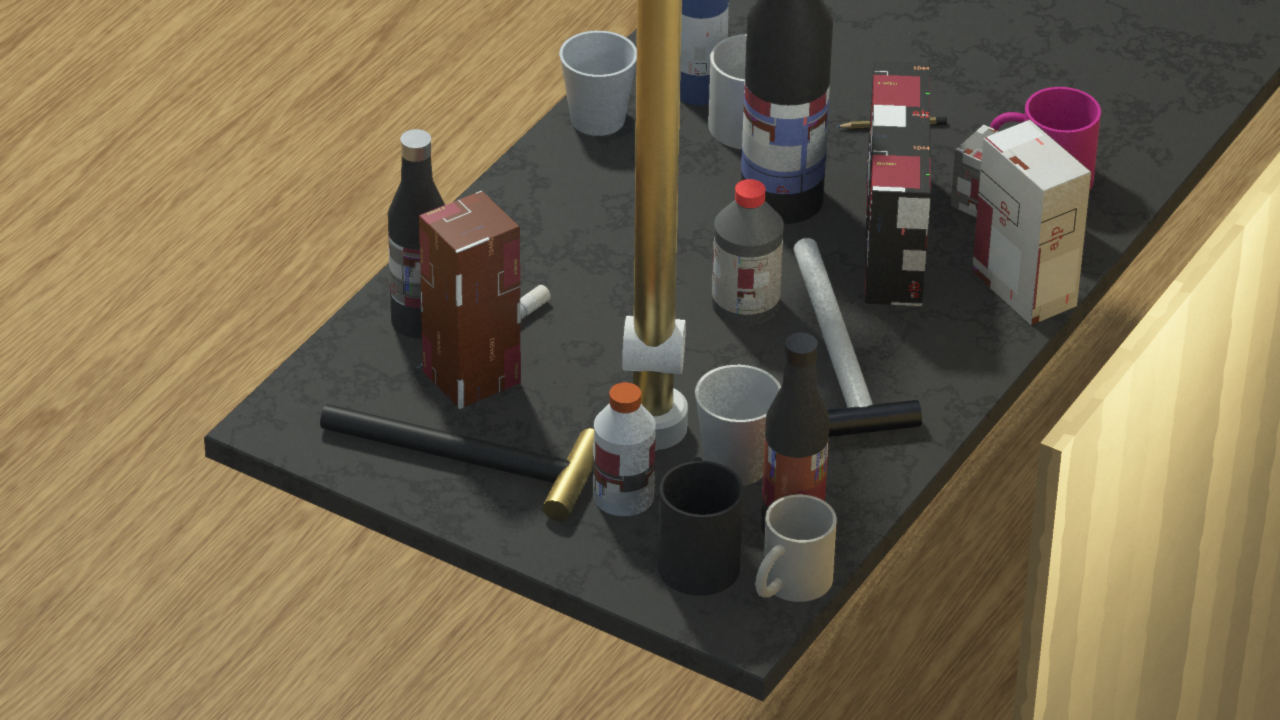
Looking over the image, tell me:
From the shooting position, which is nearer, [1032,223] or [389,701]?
[1032,223]

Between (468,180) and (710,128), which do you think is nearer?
(710,128)

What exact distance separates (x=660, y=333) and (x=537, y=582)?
0.887ft

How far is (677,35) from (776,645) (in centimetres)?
58.1

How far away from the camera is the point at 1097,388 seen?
3541 mm

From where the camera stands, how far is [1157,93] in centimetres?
456.8

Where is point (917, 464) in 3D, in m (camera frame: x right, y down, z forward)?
(0.272, 0.102, 4.098)

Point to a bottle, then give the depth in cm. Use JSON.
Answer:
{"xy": [796, 429], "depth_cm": 391.1}

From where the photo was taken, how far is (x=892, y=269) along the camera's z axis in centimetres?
425.4

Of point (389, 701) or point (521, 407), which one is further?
point (389, 701)

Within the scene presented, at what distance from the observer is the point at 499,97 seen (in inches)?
223.33

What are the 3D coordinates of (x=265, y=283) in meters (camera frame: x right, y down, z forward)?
(-0.480, -0.098, 5.362)

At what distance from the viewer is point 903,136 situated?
425.8 centimetres

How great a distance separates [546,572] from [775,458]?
0.245 m

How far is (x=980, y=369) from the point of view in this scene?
4.209 m

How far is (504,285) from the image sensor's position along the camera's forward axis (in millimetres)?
4087

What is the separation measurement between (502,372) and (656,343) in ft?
0.655

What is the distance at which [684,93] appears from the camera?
4.535m

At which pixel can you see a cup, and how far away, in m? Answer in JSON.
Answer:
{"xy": [598, 80], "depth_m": 4.434}
